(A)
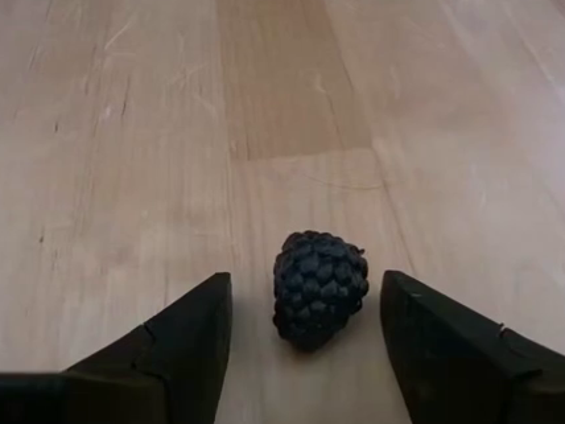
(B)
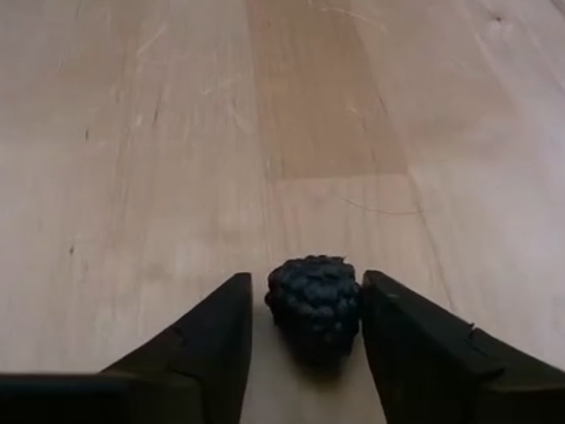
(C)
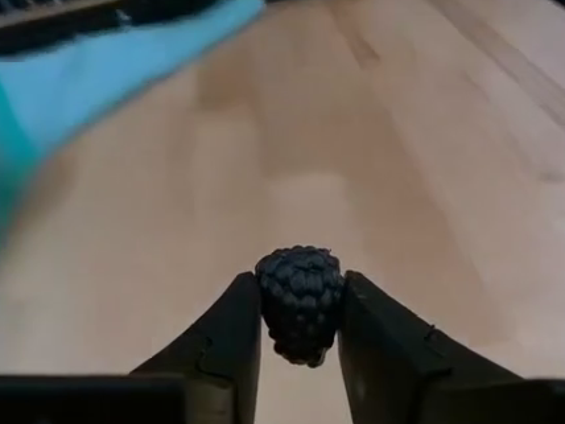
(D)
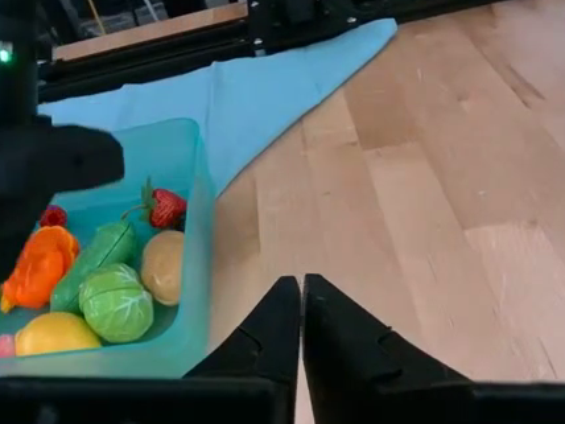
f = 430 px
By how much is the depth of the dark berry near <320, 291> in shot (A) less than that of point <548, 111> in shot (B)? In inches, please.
2.7in

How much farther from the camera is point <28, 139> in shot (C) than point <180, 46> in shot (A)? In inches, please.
6.3in

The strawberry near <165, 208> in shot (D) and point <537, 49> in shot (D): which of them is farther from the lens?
point <537, 49> in shot (D)

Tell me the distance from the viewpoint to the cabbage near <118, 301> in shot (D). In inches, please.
about 10.0in

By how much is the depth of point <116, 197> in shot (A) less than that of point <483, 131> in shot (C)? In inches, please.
5.9in

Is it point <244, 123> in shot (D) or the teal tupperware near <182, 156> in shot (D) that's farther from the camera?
point <244, 123> in shot (D)

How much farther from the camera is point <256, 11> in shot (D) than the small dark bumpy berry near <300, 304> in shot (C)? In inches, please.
17.1in

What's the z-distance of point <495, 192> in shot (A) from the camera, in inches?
about 5.1in

